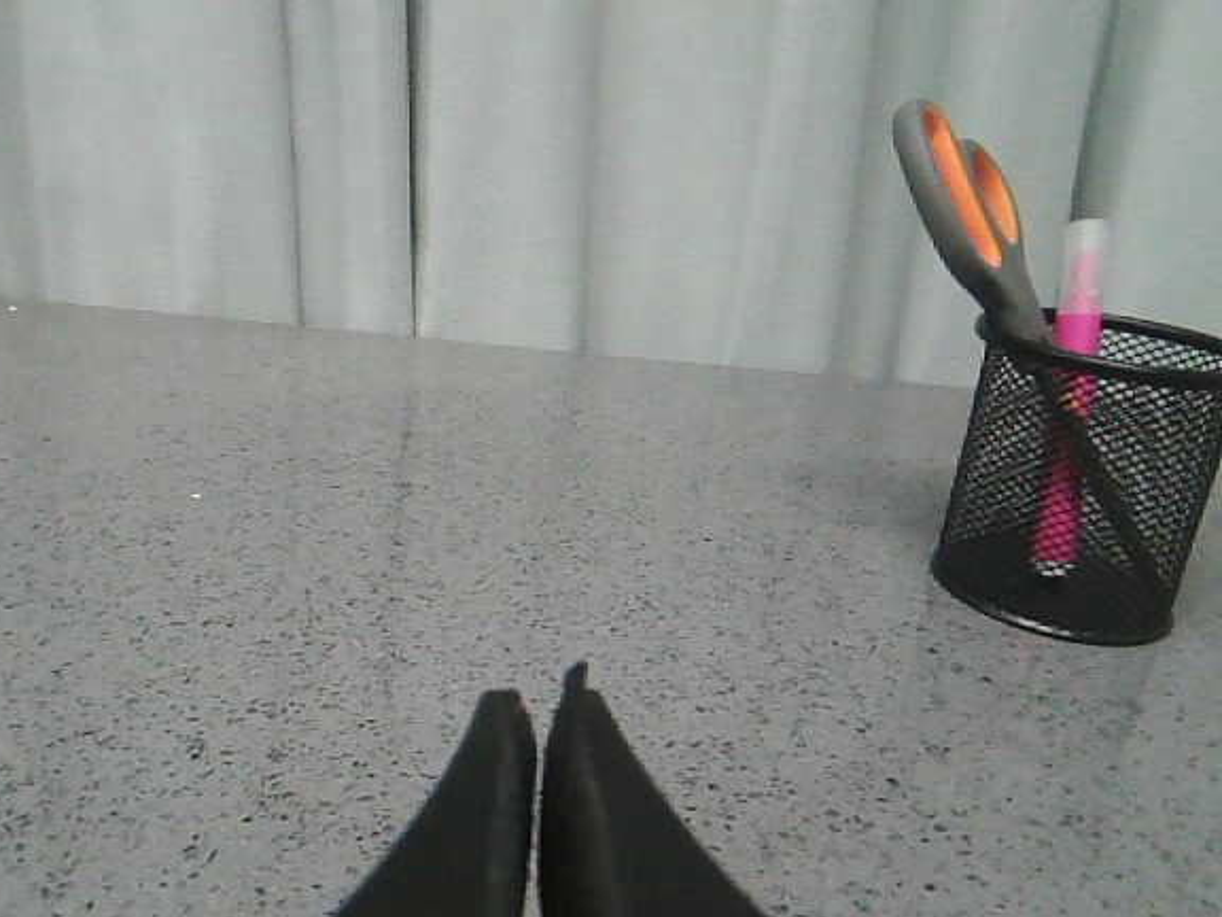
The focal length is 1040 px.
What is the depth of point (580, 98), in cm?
61.5
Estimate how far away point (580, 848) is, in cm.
8.3
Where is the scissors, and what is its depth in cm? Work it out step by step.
Location: (964, 200)
Edge pixels: (920, 100), (1026, 338)
Span in pixels = sqrt((1026 - 920)**2 + (338 - 100)**2) = 261 px
Physical span ~ 9.3 cm
Distance = focal length * physical span / span in pixels = 1040 * 9.3 / 261 = 37.1 cm
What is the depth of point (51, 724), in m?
0.27
